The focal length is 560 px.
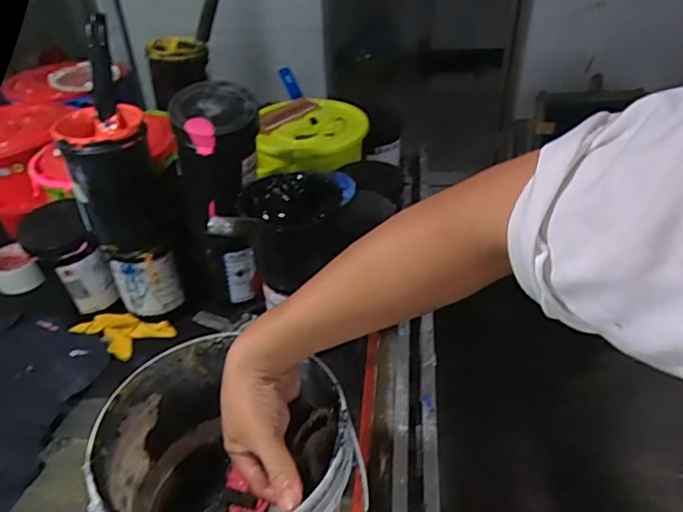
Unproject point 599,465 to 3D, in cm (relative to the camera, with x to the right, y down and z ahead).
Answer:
(74.9, 60.9, 161.6)

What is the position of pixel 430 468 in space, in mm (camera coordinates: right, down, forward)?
(102, 245, 640)

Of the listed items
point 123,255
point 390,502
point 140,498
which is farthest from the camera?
point 123,255

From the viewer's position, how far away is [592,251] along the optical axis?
289 millimetres

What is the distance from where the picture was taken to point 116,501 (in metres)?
0.50

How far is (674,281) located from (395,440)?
0.48 m

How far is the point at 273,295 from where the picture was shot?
0.74 meters

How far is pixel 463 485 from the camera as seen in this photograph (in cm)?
161.0

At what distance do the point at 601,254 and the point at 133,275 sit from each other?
0.68 m

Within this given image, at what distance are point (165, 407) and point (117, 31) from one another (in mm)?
952

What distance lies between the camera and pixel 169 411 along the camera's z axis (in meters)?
0.58

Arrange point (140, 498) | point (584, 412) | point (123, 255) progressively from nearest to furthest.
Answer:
point (140, 498)
point (123, 255)
point (584, 412)

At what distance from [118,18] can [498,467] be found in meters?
1.54

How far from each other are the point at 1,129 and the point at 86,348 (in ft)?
1.47

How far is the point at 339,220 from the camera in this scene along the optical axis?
30.03 inches

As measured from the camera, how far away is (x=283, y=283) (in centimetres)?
72.1

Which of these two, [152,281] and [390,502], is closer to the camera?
[390,502]

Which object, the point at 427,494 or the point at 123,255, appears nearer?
the point at 427,494

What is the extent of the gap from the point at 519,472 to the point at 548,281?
4.926ft

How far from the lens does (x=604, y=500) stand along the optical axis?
1.56 metres

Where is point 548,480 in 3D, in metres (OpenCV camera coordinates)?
(0.602, 0.654, 1.620)

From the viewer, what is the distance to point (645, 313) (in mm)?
283
